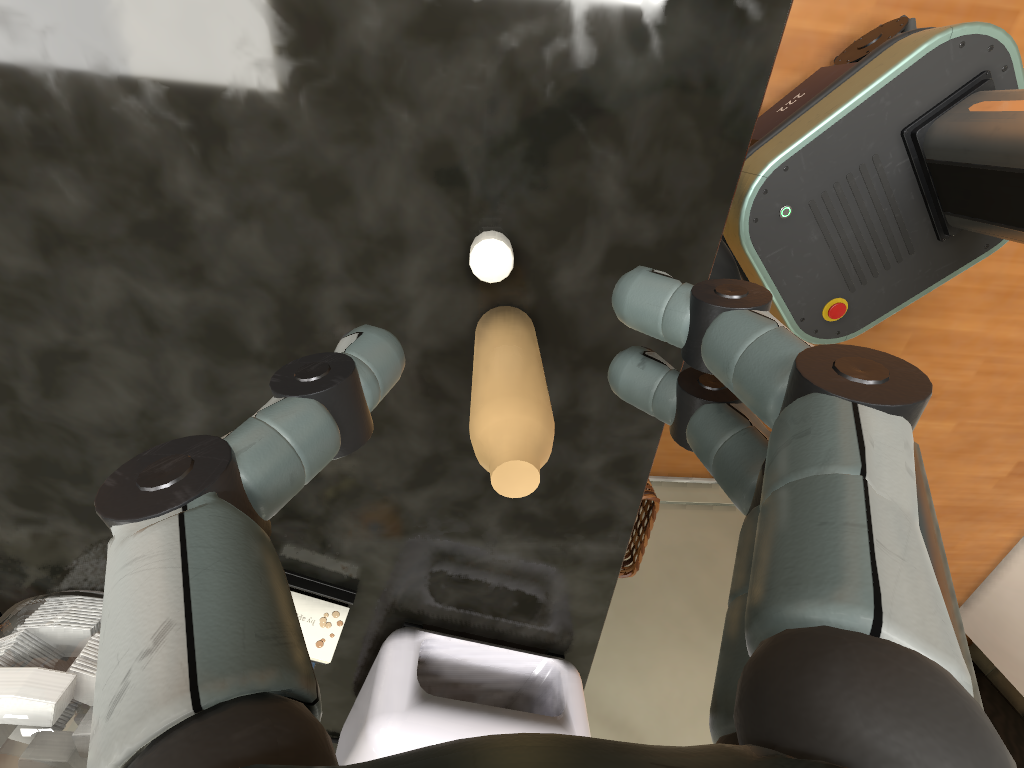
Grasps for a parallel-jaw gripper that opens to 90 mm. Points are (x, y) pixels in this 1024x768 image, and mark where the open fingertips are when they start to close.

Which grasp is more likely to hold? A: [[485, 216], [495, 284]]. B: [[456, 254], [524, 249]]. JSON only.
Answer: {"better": "B", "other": "blocked"}

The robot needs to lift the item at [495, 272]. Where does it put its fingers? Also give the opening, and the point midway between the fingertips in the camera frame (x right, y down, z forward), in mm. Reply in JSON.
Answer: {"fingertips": [[454, 253], [526, 253]], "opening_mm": 48, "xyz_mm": [-14, -87, 314]}

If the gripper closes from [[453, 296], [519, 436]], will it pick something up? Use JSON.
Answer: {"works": false, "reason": "finger_hits_object"}

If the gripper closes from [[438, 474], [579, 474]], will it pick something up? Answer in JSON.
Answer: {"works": false, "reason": "slips"}

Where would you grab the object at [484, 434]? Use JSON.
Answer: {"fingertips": [[456, 427], [569, 433]]}

